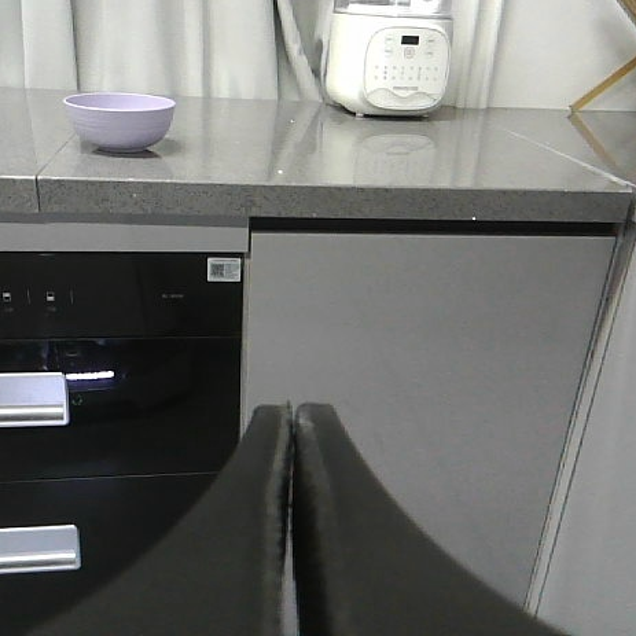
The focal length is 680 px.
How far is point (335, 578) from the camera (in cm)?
6.9
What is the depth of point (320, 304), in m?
0.83
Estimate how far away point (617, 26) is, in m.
1.33
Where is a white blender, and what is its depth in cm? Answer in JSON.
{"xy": [389, 51], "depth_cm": 110.9}
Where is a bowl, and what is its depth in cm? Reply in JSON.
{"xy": [118, 121], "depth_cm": 80.8}
